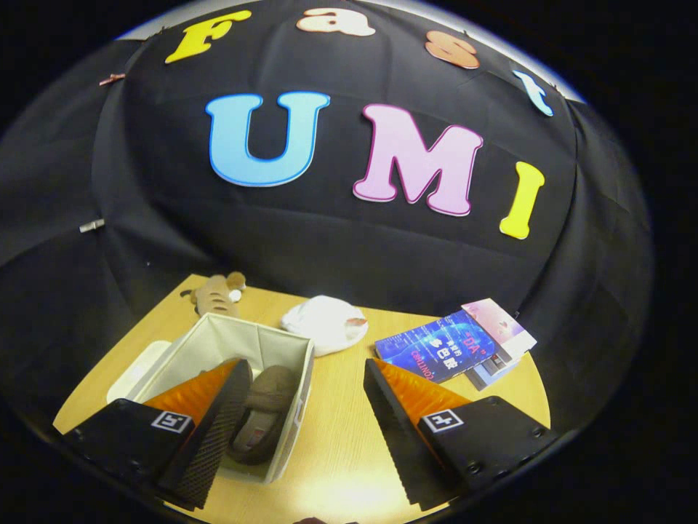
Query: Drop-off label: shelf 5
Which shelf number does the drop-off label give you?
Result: Shelf 5
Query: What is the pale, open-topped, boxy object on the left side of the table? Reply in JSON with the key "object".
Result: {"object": "storage bin"}
Query: Camera-wise, pixel (435, 151) or pixel (142, 261), which is closer?
Result: Pixel (435, 151), by the look of it.
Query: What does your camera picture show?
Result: It shows a gripper over a wooden table holding a bin of shoes, soft items and printed books, with a black lettered backdrop behind.
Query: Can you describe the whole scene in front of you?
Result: A light wooden table stands before a black cloth backdrop with large colourful letters spelling 'Fast UMI'. On the table are a pale open bin with dark shoes in it, a brown plush toy, a white soft-looking item and some books or booklets with printed covers. Two black and orange gripper fingers reach in from the bottom of the view.
